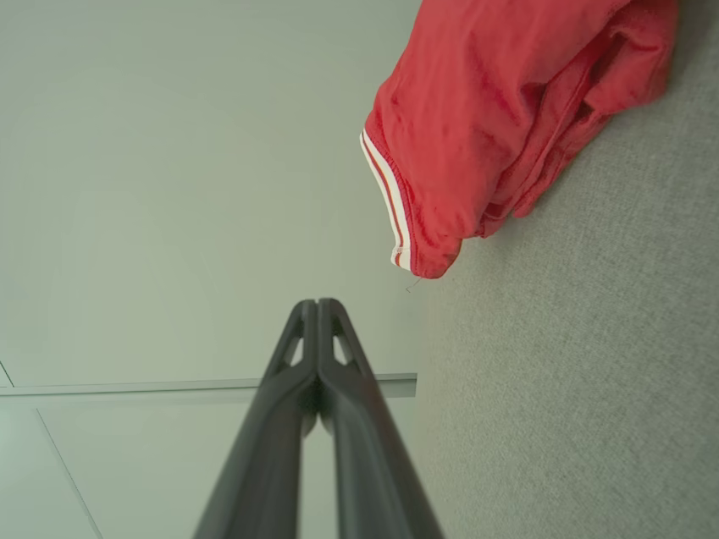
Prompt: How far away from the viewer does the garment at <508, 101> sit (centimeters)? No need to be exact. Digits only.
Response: 17

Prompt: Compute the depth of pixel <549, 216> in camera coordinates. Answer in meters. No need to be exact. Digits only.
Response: 0.20

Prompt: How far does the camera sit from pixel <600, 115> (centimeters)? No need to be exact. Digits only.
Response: 17

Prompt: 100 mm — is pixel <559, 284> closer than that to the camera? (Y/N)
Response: N

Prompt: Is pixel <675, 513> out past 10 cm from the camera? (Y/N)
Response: Y

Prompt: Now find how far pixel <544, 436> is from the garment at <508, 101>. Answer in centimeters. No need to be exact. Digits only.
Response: 16

